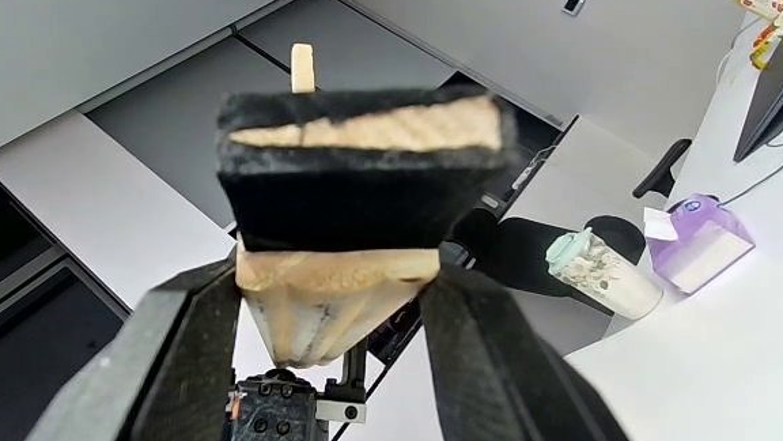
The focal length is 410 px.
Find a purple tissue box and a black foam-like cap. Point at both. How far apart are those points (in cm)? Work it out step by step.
Purple tissue box: pixel (714, 241), depth ≈ 50.3 cm
Black foam-like cap: pixel (301, 198), depth ≈ 7.2 cm
Difference in the image plane ≈ 45.9 cm
Depth difference = 50.3 − 7.2 = 43.1 cm
Distance = √(difference in the image plane² + depth difference²) = √(45.9² + 43.1²) = 63.0 cm
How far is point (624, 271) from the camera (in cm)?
60.6
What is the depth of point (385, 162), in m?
0.067
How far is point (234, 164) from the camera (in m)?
0.067
